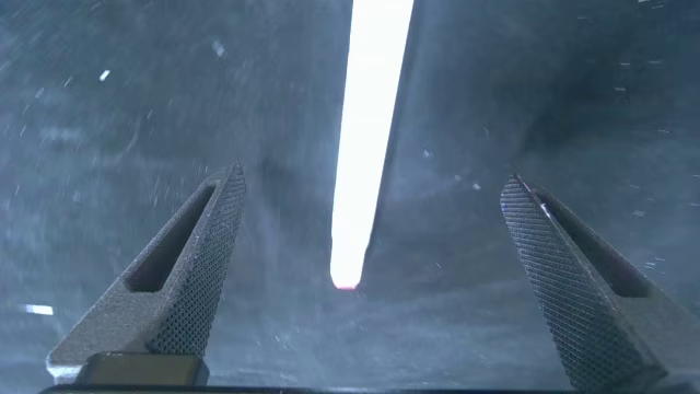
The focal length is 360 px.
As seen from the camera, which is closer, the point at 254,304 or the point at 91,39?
the point at 91,39

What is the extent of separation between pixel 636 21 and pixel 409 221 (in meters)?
0.100

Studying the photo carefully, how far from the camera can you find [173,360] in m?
0.060

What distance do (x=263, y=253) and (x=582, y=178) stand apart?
142 millimetres

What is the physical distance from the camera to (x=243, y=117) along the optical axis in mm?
126

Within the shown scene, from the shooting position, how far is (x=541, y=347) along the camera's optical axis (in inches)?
8.54

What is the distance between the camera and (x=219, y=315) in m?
0.204

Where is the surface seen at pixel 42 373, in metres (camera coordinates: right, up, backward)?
(-0.224, -0.127, -0.258)

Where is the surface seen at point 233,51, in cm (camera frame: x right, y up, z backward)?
(-3.6, 4.7, -11.2)

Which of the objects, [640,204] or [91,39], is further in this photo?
[640,204]

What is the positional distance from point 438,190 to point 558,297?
64 millimetres

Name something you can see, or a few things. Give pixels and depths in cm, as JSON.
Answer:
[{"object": "pen", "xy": [368, 142], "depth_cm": 13.2}]

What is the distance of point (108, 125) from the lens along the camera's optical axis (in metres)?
0.128

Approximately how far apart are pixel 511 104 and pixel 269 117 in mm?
84

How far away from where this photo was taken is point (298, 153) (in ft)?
0.444

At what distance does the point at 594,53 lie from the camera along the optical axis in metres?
0.112

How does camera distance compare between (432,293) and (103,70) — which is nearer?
(103,70)

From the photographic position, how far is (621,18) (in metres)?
0.105
